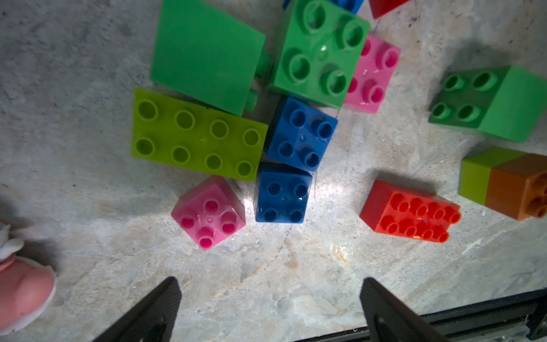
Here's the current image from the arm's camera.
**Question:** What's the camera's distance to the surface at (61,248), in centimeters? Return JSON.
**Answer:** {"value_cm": 12.4}

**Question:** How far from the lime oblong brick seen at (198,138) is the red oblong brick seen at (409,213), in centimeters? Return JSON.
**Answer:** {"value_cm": 15.2}

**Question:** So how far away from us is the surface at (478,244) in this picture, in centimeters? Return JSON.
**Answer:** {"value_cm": 19.5}

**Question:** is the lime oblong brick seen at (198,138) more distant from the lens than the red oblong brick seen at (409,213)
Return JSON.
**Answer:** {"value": false}

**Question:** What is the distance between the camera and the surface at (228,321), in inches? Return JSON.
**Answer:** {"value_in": 6.7}

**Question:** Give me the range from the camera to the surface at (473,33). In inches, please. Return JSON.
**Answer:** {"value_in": 4.9}

